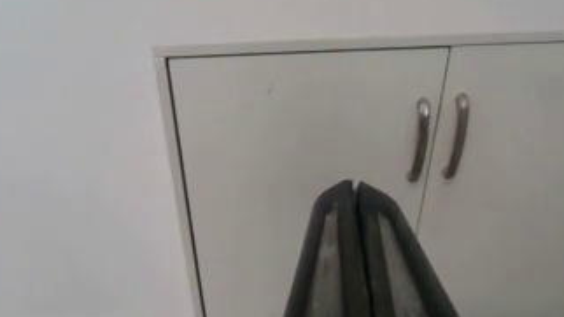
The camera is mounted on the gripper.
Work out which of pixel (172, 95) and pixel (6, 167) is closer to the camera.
Pixel (172, 95).

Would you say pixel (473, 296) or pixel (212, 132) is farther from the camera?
Pixel (473, 296).

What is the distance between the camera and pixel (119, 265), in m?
0.932 metres.

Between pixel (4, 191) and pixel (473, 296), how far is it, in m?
0.658 metres.

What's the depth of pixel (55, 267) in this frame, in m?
0.919 metres.

